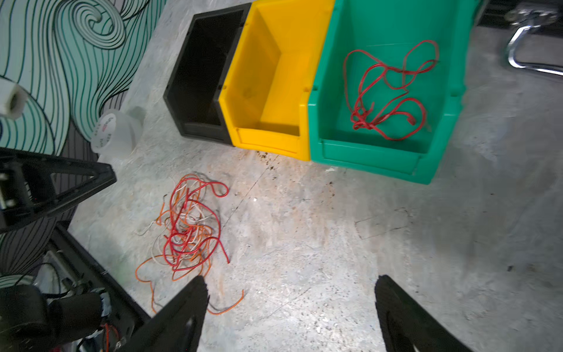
In a horizontally flipped, selfie-style version of this photo, is the green plastic bin at (380, 27) on the right or left?
Options: left | right

left

The black bin at (192, 92) would linger in the frame longest under a pan in which direction, right or left?
Options: left | right

left

Which side of centre would the black bin at (192, 92) appear on in a copy of this photo wrongly mirrored left-to-right once, left or right?
Options: right | left

right

